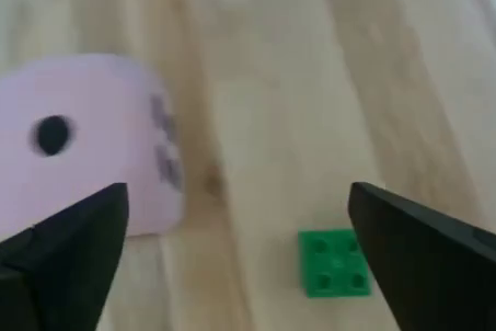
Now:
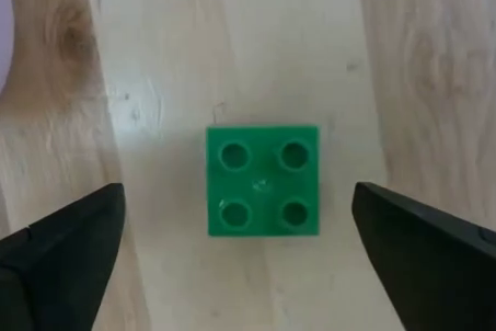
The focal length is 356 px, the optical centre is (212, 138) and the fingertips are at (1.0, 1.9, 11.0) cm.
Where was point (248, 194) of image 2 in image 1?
[330, 269]
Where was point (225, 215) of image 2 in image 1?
[317, 282]
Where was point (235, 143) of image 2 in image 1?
[319, 239]
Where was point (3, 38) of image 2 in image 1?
[184, 186]
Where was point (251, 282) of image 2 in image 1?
out of view
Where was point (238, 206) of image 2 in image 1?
[324, 276]
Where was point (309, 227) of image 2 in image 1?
[365, 289]
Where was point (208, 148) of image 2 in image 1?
[301, 243]
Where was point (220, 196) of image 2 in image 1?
[313, 270]
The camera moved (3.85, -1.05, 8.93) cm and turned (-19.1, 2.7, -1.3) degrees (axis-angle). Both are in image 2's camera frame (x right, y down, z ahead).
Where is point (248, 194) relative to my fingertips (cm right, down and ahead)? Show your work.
In image 1: (330, 269)
Lens distortion: small
Corrected for the turn = (330, 269) rotated by (19.1, -2.7, 1.3) degrees = (303, 146)
Parallax in x = 303 - 248 = 55 px
Pixels from centre = 303 - 212 = 91 px
Depth = (focal length * move right - pixels from centre * move ahead) / parallax = (356 * 3.85 - 91 * 8.93) / 55 = (1370.6 - 812.63) / 55 = 557.97 / 55 = 10.1 cm
Right of the camera = (x - centre x) * depth / focal length = (248 - 212) * 10.1 / 356 = 1.0 cm
Down from the camera = (y - centre y) * depth / focal length = (194 - 138) * 10.1 / 356 = 1.6 cm
Offset = (right, down, depth) - fingertips = (1.0, 1.6, 10.1) - (1.0, 1.9, 11.0) = (0.0, -0.3, -0.9) cm
If I closed now, would that point be between the fingertips? yes
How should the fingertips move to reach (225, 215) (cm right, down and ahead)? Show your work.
In image 1: (317, 282)
Lens distortion: small
Corrected for the turn = (317, 282) rotated by (19.1, -2.7, 1.3) degrees = (290, 157)
Parallax in x = 290 - 225 = 65 px
Pixels from centre = 290 - 212 = 78 px
Depth = (focal length * move right - pixels from centre * move ahead) / parallax = (356 * 3.85 - 78 * 8.93) / 65 = (1370.6 - 696.54) / 65 = 674.06 / 65 = 10.4 cm
Right of the camera = (x - centre x) * depth / focal length = (225 - 212) * 10.4 / 356 = 0.4 cm
Down from the camera = (y - centre y) * depth / focal length = (215 - 138) * 10.4 / 356 = 2.2 cm
Offset = (right, down, depth) - fingertips = (0.4, 2.2, 10.4) - (1.0, 1.9, 11.0) = (-0.6, 0.3, -0.6) cm
If I closed now, would that point be between the fingertips? yes
